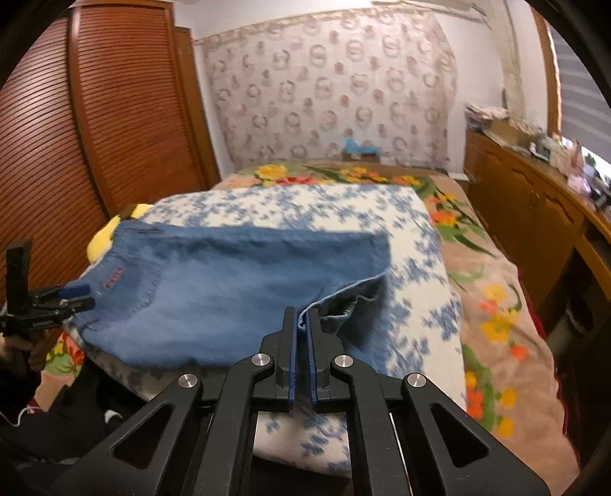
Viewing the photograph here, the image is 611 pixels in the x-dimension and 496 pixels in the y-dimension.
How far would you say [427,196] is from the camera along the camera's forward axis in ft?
3.264

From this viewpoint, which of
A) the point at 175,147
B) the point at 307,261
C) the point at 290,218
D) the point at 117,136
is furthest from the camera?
the point at 175,147

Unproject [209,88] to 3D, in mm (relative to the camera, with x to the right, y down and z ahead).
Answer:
(-906, -1668, 1830)

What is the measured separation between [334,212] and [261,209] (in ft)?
0.472

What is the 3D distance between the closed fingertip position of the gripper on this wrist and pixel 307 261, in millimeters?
151

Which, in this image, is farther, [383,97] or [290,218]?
[383,97]

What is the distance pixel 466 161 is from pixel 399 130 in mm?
716

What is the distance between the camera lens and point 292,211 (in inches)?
16.70

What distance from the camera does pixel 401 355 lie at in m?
0.190

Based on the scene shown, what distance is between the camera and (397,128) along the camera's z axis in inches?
68.03

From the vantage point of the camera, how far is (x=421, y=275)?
10.27 inches

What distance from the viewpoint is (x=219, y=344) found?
191mm

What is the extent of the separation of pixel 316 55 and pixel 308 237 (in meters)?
2.078

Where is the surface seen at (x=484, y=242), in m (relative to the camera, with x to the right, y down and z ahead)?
(0.673, -0.036, 0.663)

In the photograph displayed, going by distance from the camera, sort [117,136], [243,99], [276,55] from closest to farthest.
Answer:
[117,136] < [276,55] < [243,99]

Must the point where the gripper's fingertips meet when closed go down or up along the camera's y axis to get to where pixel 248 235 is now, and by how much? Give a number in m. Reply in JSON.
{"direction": "up", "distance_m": 0.060}

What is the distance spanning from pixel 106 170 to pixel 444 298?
1.211 m

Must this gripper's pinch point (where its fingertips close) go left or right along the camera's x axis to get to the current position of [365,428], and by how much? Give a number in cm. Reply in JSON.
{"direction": "right", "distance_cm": 1.7}

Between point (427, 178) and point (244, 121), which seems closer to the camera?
point (427, 178)

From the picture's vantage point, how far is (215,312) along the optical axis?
22.4cm

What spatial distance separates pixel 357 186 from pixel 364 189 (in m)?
0.020

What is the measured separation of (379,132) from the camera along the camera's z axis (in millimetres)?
1808

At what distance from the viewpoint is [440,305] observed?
0.222 metres

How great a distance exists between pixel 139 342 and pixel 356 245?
0.265 metres

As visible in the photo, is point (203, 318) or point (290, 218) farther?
point (290, 218)

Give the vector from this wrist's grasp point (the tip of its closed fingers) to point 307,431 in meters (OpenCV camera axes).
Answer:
(0.006, 0.107, 0.019)

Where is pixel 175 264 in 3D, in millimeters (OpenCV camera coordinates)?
(-183, 17, 315)
